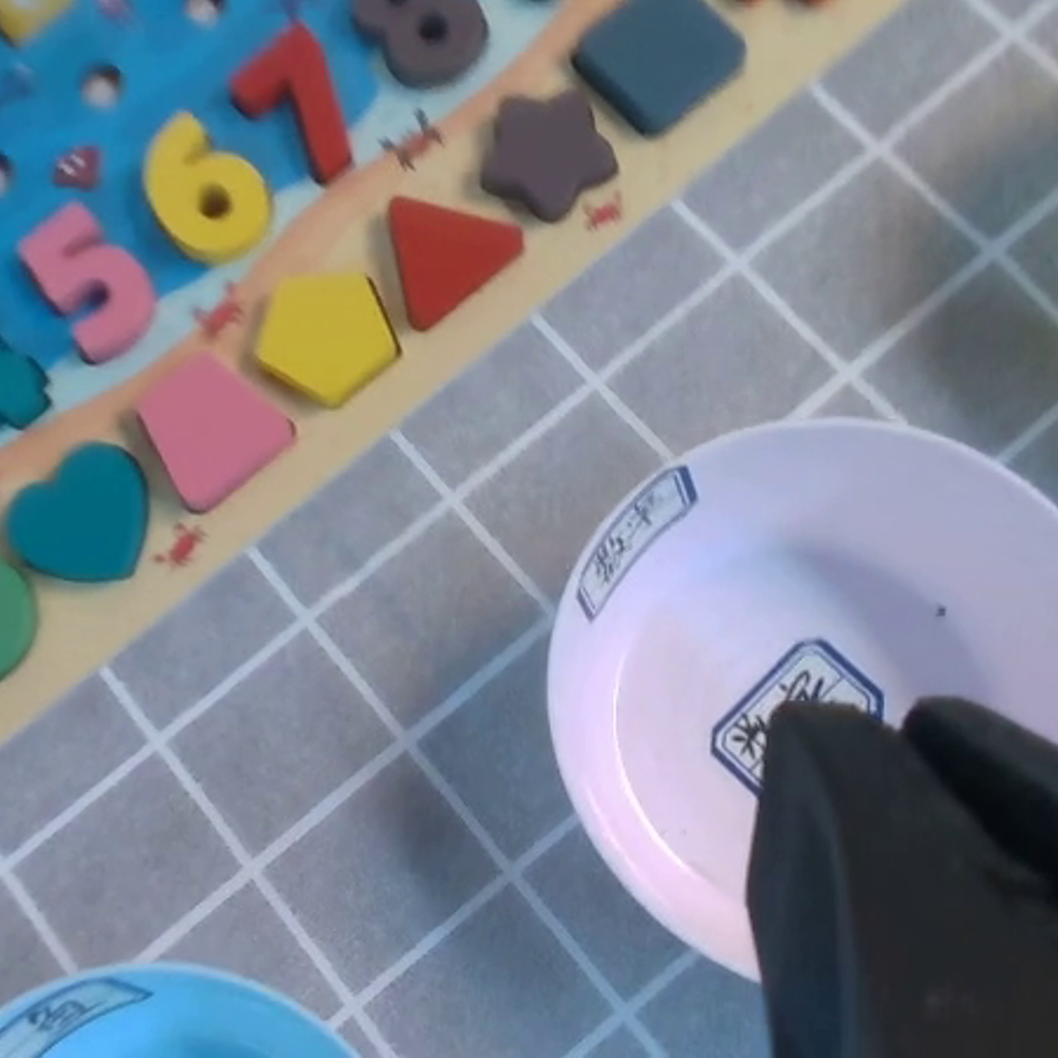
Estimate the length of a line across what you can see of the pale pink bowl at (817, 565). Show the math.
Actual size ≈ 11.8 cm
Edge pixels: (575, 810), (1052, 503)
Size in the image = √((1052 - 575)² + (810 - 503)²) = 567 px
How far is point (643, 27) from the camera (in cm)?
38.2
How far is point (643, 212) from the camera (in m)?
0.375
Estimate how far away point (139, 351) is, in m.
0.380
